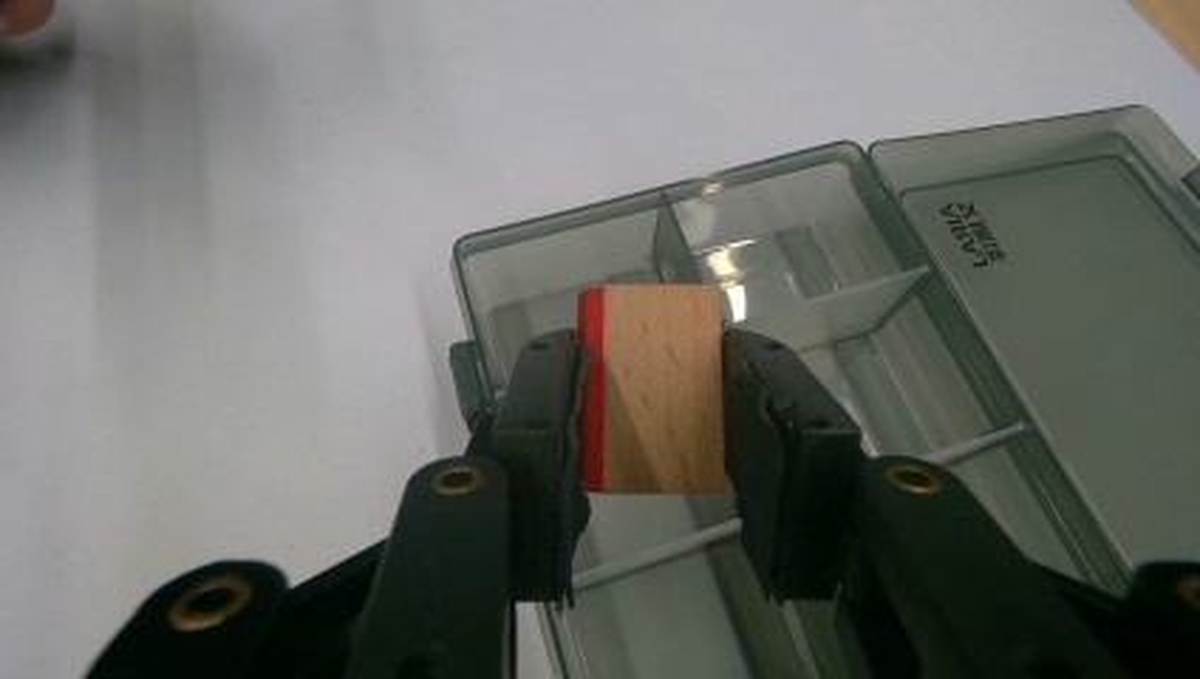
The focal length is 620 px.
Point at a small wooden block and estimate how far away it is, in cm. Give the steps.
Location: (658, 389)
Edges: (650, 284), (650, 493)
Apparent span = 493 − 284 = 209 px
Physical span ≈ 3.1 cm
Depth = focal length × physical span ÷ apparent span = 620 × 3.1 ÷ 209 = 9.2 cm
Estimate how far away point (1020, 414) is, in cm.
15.5
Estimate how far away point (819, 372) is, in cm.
20.4
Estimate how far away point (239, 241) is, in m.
0.224
